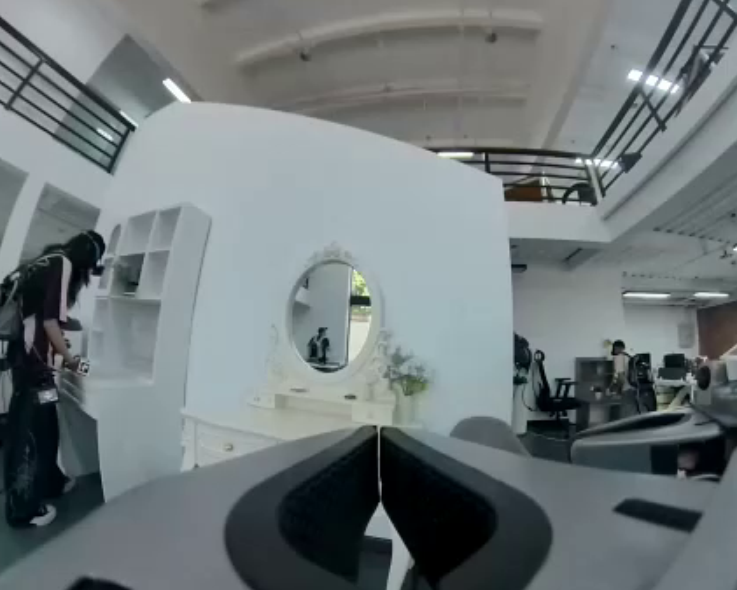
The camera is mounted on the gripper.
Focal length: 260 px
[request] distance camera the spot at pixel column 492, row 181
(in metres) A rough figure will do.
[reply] 1.3
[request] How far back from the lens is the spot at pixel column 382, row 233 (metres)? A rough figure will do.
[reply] 1.4
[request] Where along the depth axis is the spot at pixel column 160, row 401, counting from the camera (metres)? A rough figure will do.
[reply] 1.3
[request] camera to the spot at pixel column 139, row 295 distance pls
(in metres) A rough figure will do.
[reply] 1.4
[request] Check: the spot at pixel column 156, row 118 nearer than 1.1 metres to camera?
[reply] no
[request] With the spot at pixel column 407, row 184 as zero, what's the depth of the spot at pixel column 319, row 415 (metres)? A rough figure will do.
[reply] -0.3
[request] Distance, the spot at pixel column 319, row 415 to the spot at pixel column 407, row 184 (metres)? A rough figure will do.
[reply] 1.3
